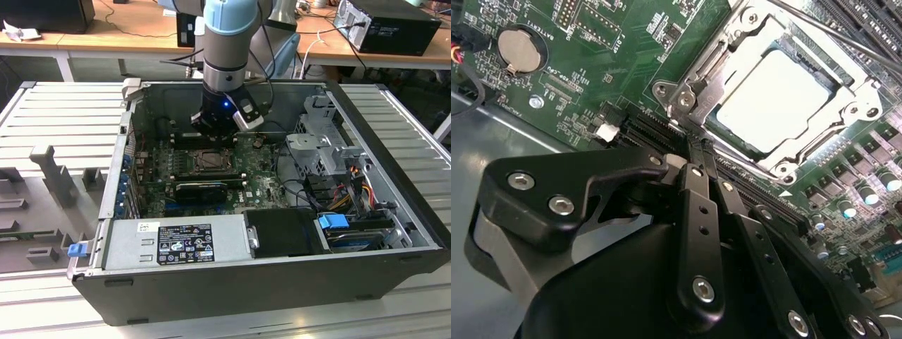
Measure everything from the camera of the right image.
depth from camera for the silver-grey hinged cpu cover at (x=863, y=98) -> I'd estimate 13.6 centimetres.
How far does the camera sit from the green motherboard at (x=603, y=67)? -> I'd estimate 13.9 centimetres.
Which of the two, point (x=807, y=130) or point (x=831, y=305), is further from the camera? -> point (x=807, y=130)
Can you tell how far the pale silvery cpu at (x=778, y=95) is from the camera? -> 13.3 centimetres, roughly.
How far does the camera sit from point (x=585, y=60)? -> The camera is 13.7 centimetres from point (x=585, y=60).
